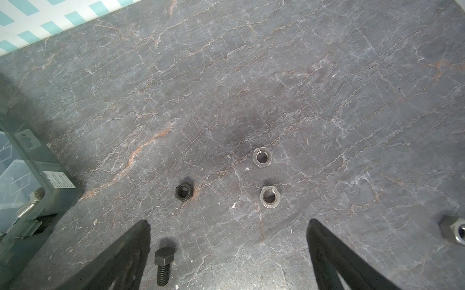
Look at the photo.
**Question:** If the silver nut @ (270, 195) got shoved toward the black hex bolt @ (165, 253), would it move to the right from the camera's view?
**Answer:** No

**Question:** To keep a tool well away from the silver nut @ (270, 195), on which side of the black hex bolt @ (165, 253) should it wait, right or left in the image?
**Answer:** Left

